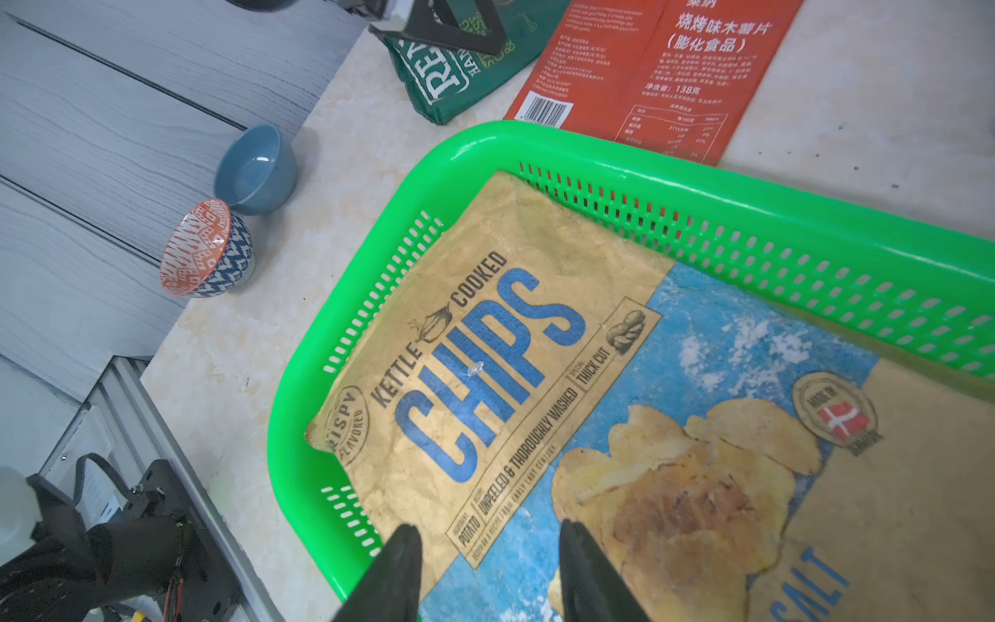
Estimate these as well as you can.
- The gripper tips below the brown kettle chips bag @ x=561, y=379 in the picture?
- Yes.
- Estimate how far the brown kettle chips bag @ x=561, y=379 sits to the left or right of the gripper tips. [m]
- 0.034 m right, approximately.
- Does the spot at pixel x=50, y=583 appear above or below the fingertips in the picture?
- The spot at pixel x=50, y=583 appears below the fingertips in the picture.
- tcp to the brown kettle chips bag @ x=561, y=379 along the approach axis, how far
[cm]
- Still 8.2 cm.
